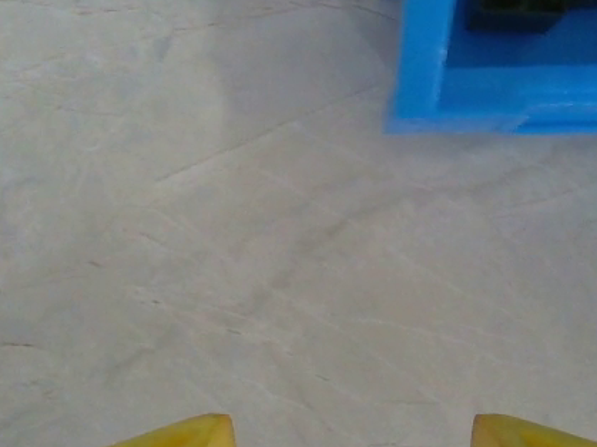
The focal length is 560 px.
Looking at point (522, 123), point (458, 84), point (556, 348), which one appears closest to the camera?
point (458, 84)

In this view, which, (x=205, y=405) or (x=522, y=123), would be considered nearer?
(x=522, y=123)

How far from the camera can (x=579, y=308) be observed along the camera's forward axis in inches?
8.41

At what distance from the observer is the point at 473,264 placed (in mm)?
216

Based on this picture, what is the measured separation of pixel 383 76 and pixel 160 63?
0.088m

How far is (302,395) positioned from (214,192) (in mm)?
86

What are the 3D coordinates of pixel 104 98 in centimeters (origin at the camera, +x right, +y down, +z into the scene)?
(-7.5, -4.8, 22.5)

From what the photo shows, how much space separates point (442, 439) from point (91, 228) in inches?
6.32

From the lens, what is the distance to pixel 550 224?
21.5 cm

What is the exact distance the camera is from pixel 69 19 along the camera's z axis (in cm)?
22.7

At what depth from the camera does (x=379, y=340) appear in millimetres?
218

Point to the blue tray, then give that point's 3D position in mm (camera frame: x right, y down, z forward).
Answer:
[428, 19], at (32, -50, 136)

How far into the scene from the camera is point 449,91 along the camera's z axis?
0.535 feet

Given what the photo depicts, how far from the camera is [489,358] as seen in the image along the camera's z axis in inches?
8.48

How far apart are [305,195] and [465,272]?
7.0 centimetres

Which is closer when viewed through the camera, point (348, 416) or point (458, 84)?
point (458, 84)

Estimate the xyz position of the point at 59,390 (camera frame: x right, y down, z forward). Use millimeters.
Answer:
(-93, 65, 224)

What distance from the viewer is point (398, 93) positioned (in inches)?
6.23
